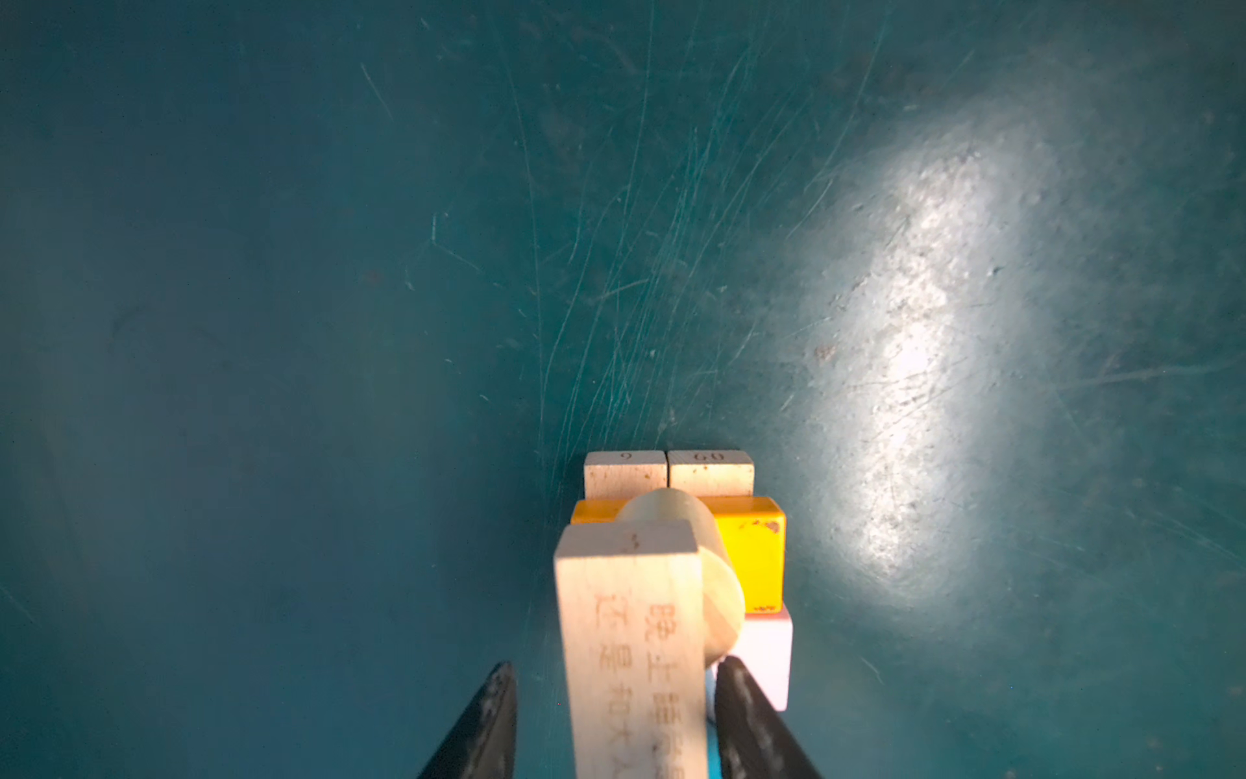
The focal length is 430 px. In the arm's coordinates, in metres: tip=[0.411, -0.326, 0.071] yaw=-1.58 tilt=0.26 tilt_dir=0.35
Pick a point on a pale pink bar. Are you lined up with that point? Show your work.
Pale pink bar: at (765, 657)
Where the gripper would land: (612, 674)
Gap right in the image ≈ 0.040 m
Gap up in the image ≈ -0.018 m (measured parallel to the ground, though from here the point appears above the landing spot)
Image right, in the arm's axes = (cos(yaw), sin(yaw)) = (cos(-1.58), sin(-1.58)) = (-0.009, -1.000)
Image up, in the arm's axes = (-sin(yaw), cos(yaw)) = (1.000, -0.009)
Move = gap right * image right + gap up * image up = 0.040 * (-0.009, -1.000) + (-0.018) * (1.000, -0.009) = (-0.018, -0.040) m
Target = tip + move = (0.411, -0.326) + (-0.018, -0.040) = (0.393, -0.366) m
Length of the move = sqrt((-0.018)^2 + (-0.040)^2) = 0.044 m
Lined up (within 0.02 m)? 0.044 >= 0.02, so no
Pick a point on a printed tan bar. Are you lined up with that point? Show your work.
Printed tan bar: at (630, 606)
Where the gripper would land: (612, 674)
Gap right in the image ≈ 0.005 m
Gap up in the image ≈ 0.023 m
Image right, in the arm's axes = (cos(yaw), sin(yaw)) = (cos(-1.58), sin(-1.58)) = (-0.009, -1.000)
Image up, in the arm's axes = (-sin(yaw), cos(yaw)) = (1.000, -0.009)
Move = gap right * image right + gap up * image up = 0.005 * (-0.009, -1.000) + 0.023 * (1.000, -0.009) = (0.023, -0.005) m
Target = tip + move = (0.411, -0.326) + (0.023, -0.005) = (0.434, -0.331) m
Length of the move = sqrt(0.023^2 + (-0.005)^2) = 0.024 m
Lined up (within 0.02 m)? 0.024 >= 0.02, so no
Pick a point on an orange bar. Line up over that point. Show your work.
Orange bar: at (750, 546)
Where the gripper would land: (612, 674)
Gap right in the image ≈ 0.035 m
Gap up in the image ≈ 0.013 m
Image right, in the arm's axes = (cos(yaw), sin(yaw)) = (cos(-1.58), sin(-1.58)) = (-0.009, -1.000)
Image up, in the arm's axes = (-sin(yaw), cos(yaw)) = (1.000, -0.009)
Move = gap right * image right + gap up * image up = 0.035 * (-0.009, -1.000) + 0.013 * (1.000, -0.009) = (0.013, -0.035) m
Target = tip + move = (0.411, -0.326) + (0.013, -0.035) = (0.424, -0.361) m
Length of the move = sqrt(0.013^2 + (-0.035)^2) = 0.037 m
Lined up before moving (within 0.02 m)? 0.037 >= 0.02, so no
